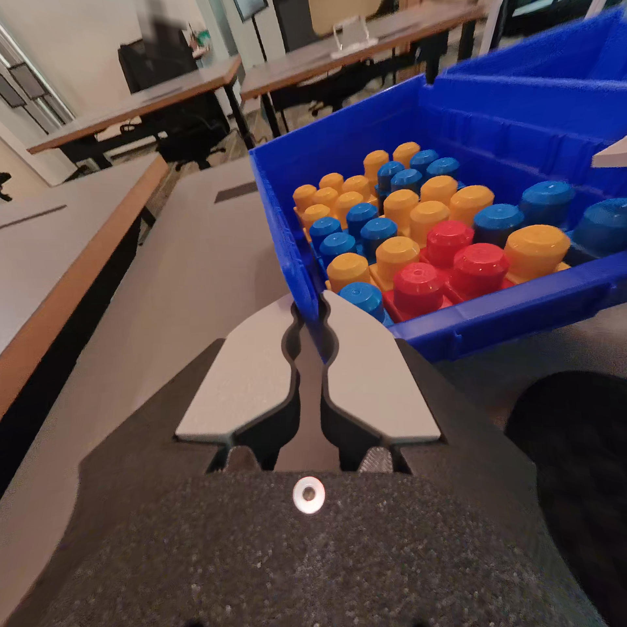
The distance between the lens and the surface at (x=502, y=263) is 144 mm.
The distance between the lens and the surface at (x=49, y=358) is 295 mm.
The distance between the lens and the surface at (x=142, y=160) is 577 mm.
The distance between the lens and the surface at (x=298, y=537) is 44 mm.
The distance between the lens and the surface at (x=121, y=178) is 529 mm.
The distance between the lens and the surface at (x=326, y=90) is 1457 mm.
